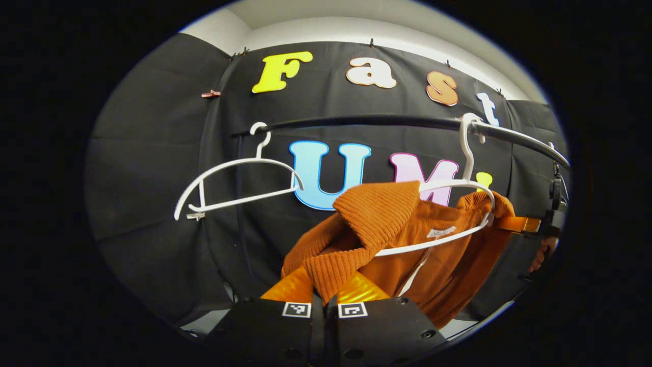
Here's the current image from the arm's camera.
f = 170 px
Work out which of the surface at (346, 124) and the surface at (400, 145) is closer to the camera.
The surface at (346, 124)
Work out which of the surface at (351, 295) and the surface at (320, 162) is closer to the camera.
The surface at (351, 295)
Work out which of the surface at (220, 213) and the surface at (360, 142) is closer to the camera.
The surface at (360, 142)
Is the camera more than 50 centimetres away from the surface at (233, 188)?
Yes
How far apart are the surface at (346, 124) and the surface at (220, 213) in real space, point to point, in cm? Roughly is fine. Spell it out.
Eighty-three centimetres
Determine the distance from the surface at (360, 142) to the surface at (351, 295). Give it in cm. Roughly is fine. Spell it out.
Sixty-one centimetres
